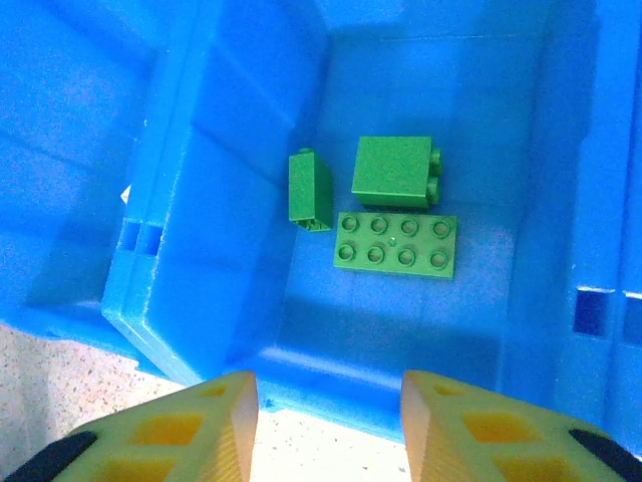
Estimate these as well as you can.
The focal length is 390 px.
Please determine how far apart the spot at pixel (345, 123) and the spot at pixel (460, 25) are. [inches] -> Just about 3.4 in.
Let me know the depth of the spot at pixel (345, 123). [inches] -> About 9.8 in from the camera.
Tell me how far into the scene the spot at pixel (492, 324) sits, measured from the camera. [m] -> Depth: 0.202 m.
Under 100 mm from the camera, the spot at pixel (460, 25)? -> no
